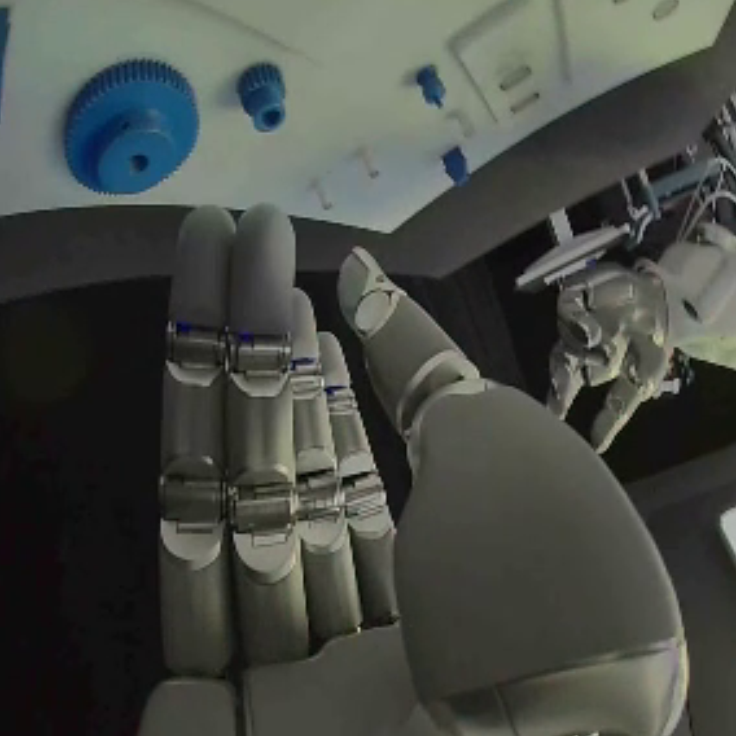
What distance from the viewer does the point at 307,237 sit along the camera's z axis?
0.343 m

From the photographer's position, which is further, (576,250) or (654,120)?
(576,250)

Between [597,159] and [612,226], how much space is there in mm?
1173

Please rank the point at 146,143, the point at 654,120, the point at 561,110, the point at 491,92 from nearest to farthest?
1. the point at 146,143
2. the point at 491,92
3. the point at 561,110
4. the point at 654,120

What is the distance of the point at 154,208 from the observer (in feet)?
0.647

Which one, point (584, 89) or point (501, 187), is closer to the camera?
point (584, 89)

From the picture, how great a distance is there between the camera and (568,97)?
24.2cm

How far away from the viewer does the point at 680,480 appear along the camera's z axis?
1.845 metres

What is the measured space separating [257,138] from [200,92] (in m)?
0.050

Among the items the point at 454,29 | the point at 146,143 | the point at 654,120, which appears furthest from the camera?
the point at 654,120

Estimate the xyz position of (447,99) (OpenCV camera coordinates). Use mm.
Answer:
(50, -153, 218)

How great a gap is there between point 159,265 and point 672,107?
1.879 feet

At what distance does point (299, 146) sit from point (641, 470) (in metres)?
3.064

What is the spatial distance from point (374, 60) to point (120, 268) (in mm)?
205

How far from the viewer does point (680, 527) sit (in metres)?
1.496

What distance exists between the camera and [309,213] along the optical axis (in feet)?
0.950

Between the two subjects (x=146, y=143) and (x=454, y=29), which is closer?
(x=146, y=143)

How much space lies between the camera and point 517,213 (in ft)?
1.779

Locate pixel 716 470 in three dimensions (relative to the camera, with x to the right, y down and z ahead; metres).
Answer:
(2.517, 0.530, 1.662)

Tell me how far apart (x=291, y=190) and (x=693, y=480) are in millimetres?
2922

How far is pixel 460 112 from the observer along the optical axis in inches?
9.34

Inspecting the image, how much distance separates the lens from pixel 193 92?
0.437 ft

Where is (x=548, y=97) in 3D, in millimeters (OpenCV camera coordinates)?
(138, -183, 232)
